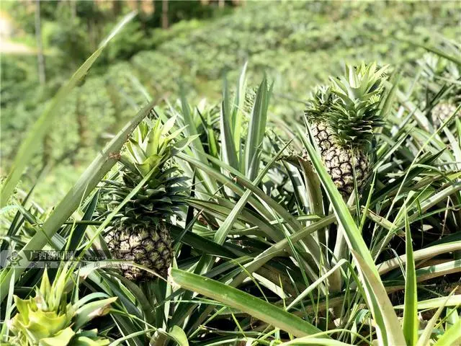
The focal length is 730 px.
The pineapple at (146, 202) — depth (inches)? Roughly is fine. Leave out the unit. 48
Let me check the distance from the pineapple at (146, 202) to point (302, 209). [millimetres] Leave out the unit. 449
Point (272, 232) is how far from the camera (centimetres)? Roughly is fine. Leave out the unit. 139
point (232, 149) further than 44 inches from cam yep
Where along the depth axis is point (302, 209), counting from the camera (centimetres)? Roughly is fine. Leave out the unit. 156
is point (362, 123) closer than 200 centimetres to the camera yep
